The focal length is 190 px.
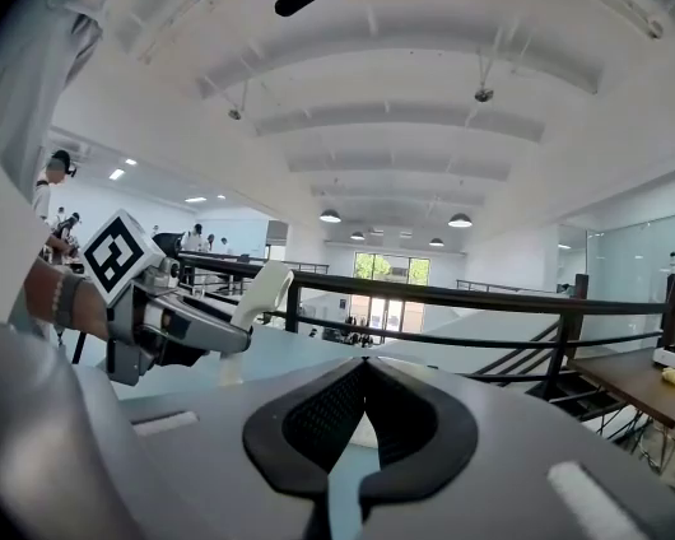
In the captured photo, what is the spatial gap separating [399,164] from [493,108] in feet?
8.08

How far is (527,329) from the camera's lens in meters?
1.62

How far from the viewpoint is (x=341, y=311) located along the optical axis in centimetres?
806.1

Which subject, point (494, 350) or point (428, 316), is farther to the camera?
point (428, 316)

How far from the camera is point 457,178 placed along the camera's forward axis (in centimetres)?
391.7

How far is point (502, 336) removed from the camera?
1.73 metres

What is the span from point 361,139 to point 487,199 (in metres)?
3.86

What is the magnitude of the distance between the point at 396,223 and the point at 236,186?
4565 millimetres

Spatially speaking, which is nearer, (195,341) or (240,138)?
(195,341)

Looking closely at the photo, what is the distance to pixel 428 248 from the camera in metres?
5.62

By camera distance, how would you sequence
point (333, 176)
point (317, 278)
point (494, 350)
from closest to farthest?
point (317, 278) < point (494, 350) < point (333, 176)

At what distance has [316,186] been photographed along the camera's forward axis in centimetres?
584.6

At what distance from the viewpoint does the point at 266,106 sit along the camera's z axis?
9.337 feet

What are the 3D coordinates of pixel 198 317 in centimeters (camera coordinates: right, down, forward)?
(-12.8, 4.3, 15.7)

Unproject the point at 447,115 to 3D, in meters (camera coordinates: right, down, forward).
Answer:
(1.760, -2.615, 2.324)

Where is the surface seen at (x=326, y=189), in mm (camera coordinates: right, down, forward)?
(-381, -2548, 5798)

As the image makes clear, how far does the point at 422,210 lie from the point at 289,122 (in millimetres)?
4226

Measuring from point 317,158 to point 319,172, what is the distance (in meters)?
0.42

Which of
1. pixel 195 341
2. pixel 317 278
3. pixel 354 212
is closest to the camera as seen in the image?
pixel 195 341

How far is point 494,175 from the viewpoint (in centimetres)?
321.5

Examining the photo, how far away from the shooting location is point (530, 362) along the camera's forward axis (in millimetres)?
1583

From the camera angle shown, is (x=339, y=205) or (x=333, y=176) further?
(x=339, y=205)

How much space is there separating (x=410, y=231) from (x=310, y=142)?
3.84m
